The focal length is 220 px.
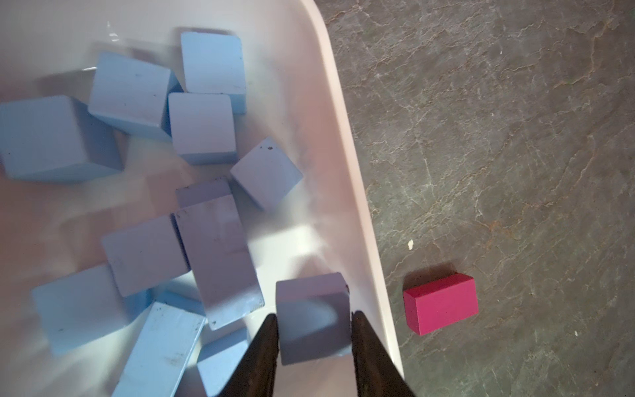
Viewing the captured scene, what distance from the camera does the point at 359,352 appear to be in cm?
7.8

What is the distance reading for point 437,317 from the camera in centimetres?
17.5

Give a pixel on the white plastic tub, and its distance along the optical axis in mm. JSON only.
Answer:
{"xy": [343, 137], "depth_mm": 103}

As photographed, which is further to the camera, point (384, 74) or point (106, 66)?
point (384, 74)

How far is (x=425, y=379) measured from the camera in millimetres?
186

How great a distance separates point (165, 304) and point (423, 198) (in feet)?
0.645

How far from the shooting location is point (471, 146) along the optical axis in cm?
21.0

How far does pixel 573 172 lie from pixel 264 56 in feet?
1.134

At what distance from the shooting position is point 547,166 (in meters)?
0.239

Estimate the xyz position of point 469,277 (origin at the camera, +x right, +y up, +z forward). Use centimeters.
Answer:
(13.0, -6.3, 18.7)

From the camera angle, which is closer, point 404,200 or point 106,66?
point 106,66

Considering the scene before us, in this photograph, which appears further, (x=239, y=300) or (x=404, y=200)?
(x=404, y=200)

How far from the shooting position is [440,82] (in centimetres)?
20.2

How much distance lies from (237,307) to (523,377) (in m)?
0.287

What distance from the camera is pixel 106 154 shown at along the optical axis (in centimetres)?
11.7

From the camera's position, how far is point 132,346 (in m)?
0.131

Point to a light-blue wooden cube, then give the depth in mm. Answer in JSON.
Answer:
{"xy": [309, 296], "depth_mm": 88}

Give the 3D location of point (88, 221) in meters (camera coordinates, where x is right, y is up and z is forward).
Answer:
(-0.128, -0.013, 0.126)

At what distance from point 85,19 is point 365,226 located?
0.155 m
